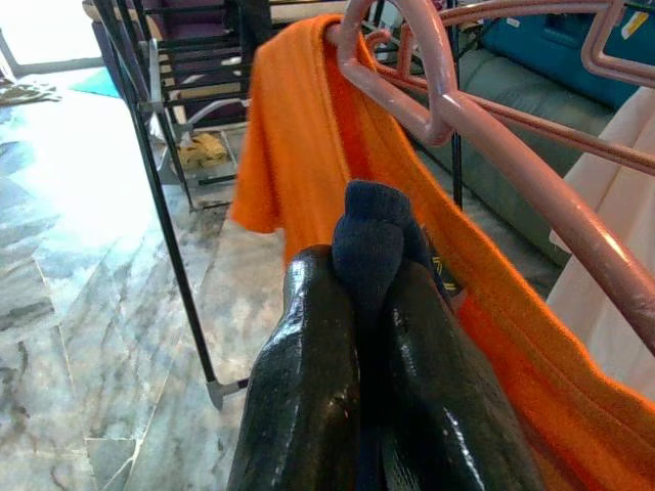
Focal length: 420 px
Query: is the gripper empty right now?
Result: No, it has dark blue fabric between its fingers.
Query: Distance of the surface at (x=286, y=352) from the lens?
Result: about 63 millimeters
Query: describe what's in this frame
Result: Two dark, shiny gripper fingers hold a dark blue piece of fabric near a pink hanger and an orange cloth on a rack, above a marbled tile floor.
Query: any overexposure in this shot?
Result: Yes, the floor at the upper left is blown out by bright light.
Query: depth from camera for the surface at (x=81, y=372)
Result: about 874 millimeters
